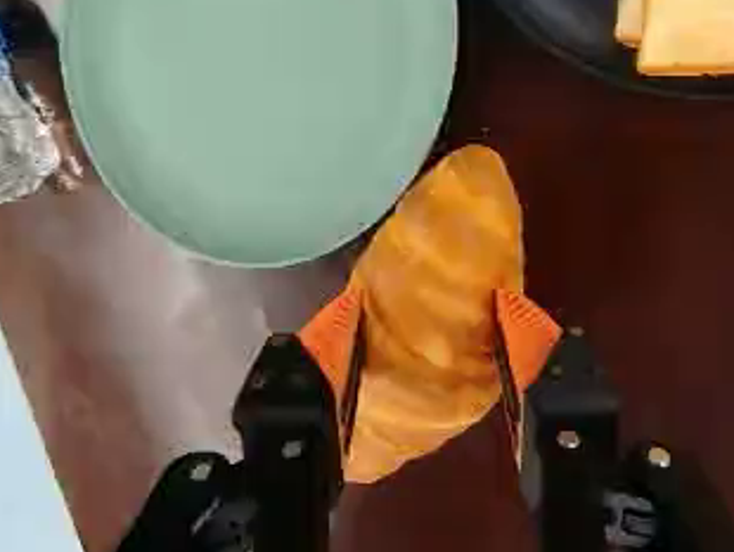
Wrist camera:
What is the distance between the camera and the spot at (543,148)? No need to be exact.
27 centimetres
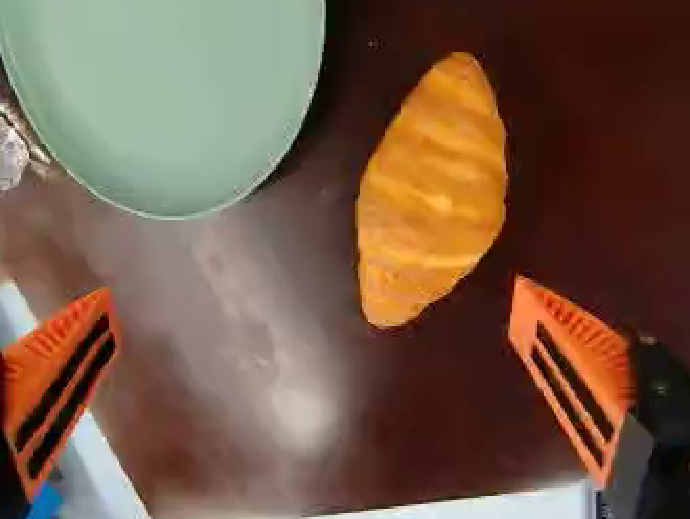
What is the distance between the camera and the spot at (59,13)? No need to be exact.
31 centimetres
